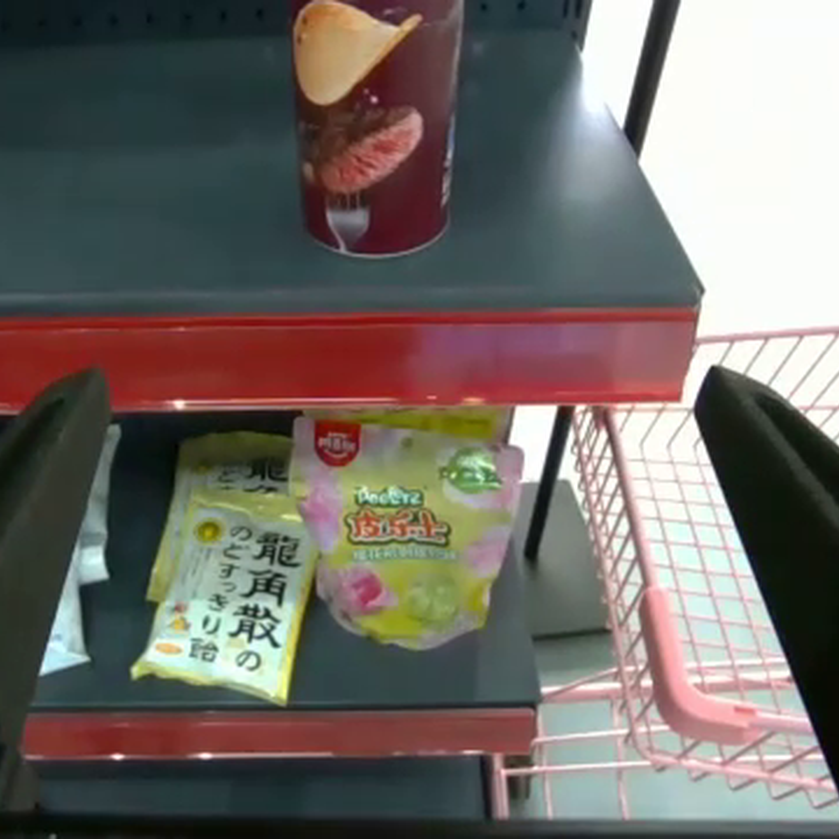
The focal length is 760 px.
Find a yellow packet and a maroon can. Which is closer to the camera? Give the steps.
Yellow packet: pixel (227, 628), depth ≈ 64.0 cm
Maroon can: pixel (376, 47), depth ≈ 26.1 cm
Comparison: 26.1 < 64.0
Closer to the camera: maroon can
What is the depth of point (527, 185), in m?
0.360
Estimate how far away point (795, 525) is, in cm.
9.8
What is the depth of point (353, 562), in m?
0.601
